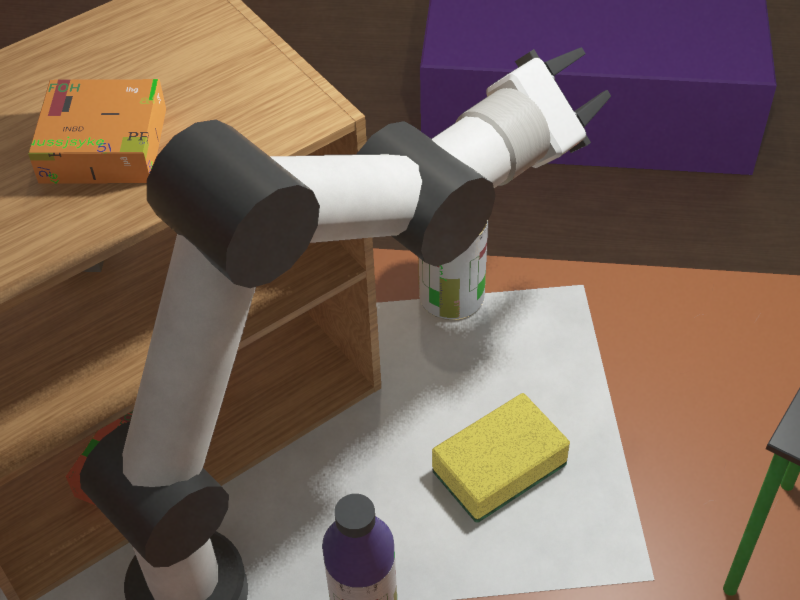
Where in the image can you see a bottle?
(359, 553)

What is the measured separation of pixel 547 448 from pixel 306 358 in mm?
255

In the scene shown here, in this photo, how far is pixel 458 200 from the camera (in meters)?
0.901

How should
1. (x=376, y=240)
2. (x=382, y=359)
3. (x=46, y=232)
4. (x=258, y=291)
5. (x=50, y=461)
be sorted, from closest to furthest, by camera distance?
1. (x=46, y=232)
2. (x=258, y=291)
3. (x=50, y=461)
4. (x=382, y=359)
5. (x=376, y=240)

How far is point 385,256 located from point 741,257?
1223mm

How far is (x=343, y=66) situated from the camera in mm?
2714

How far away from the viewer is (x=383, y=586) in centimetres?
97.9

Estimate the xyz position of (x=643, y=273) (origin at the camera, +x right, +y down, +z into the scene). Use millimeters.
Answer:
(248, -27, 1287)

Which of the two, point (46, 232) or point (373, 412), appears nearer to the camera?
point (46, 232)

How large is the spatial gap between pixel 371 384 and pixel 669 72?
1335mm

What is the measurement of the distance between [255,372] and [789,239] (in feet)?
4.800

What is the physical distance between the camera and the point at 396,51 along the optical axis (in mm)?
2741

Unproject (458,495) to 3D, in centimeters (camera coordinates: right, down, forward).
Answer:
(5.2, 17.2, 111.3)

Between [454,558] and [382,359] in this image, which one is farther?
[382,359]

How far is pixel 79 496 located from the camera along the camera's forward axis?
3.677 ft

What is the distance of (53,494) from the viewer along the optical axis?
112.9cm

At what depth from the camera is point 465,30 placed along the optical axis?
2.411 meters

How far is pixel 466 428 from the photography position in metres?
1.128
